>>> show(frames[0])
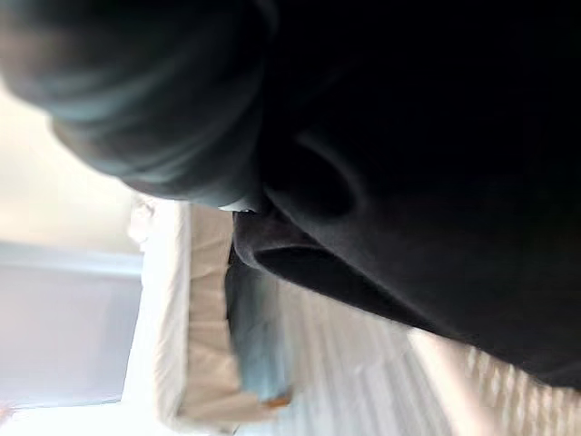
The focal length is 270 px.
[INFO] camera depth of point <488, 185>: 3 inches
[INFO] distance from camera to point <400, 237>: 3 inches
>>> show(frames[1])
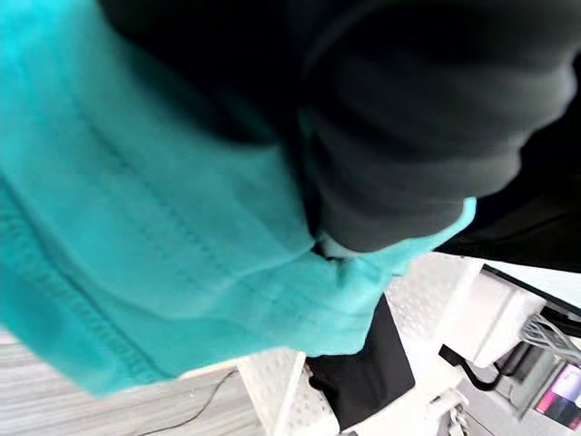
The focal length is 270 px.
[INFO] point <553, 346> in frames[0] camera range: 3 inches
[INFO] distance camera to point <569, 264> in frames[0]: 3 inches
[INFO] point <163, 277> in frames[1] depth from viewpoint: 3 inches
